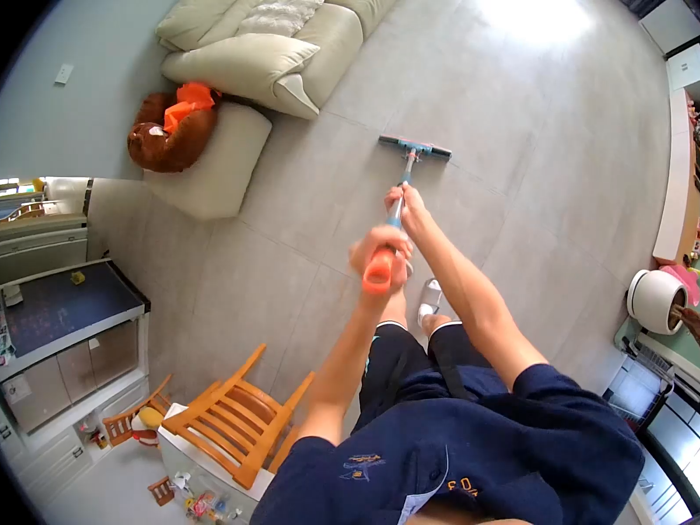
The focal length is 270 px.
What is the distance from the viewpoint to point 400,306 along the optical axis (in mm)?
1044

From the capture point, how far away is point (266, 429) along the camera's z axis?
1100 mm

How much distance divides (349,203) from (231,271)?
2.946 feet

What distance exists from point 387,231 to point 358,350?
19.8 centimetres

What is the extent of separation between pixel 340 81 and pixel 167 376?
109.75 inches

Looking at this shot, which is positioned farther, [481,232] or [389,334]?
[481,232]

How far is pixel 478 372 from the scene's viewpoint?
495 millimetres

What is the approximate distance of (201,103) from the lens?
0.991m

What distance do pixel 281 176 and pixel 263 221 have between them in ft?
0.937

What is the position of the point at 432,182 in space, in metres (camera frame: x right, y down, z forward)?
(0.414, -0.414, 1.289)

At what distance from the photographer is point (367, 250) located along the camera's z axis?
0.341 meters

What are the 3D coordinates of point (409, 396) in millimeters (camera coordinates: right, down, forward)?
(115, 270, 486)

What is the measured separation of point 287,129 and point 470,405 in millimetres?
1555

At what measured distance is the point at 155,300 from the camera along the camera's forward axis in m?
1.889

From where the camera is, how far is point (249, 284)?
163.8cm

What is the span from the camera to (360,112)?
4.402ft

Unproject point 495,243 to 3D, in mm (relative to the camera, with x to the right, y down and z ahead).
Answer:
(800, -109, 1336)

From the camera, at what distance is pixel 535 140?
116.6cm

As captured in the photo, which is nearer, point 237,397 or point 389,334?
point 389,334

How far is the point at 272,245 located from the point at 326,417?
128.1 centimetres
